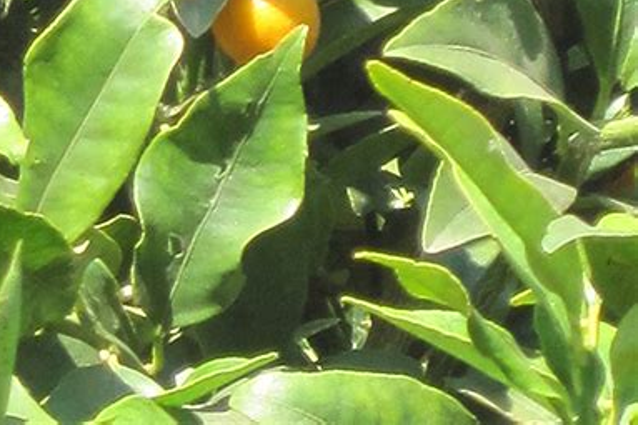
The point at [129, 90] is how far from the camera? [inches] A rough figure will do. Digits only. 27
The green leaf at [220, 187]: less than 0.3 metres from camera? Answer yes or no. no
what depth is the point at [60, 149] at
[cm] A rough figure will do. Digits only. 68
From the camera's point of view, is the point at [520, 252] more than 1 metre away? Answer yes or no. no
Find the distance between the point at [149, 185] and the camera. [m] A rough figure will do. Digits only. 0.70
